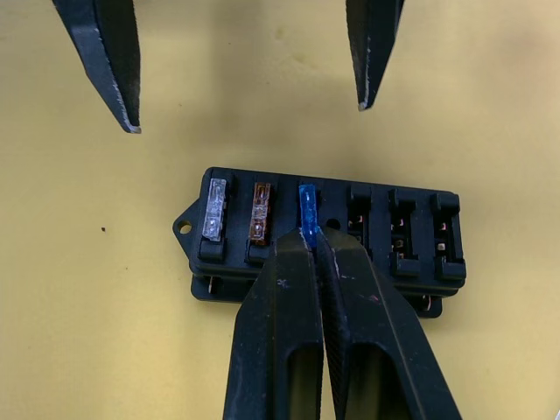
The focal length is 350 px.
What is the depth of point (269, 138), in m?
0.145
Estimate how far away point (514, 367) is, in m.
0.124
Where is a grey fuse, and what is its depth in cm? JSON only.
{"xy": [214, 207], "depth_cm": 10.7}
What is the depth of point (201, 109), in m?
0.147
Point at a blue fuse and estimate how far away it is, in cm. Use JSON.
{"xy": [306, 206], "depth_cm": 10.5}
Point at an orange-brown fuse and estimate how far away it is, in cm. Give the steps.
Location: (260, 213)
Edge pixels: (256, 243), (263, 183)
Apparent span = sqrt((263 - 256)**2 + (243 - 183)**2) = 60 px
Actual span ~ 2.0 cm
Distance from the camera = focal length * actual span / apparent span = 350 * 2.0 / 60 = 11.7 cm
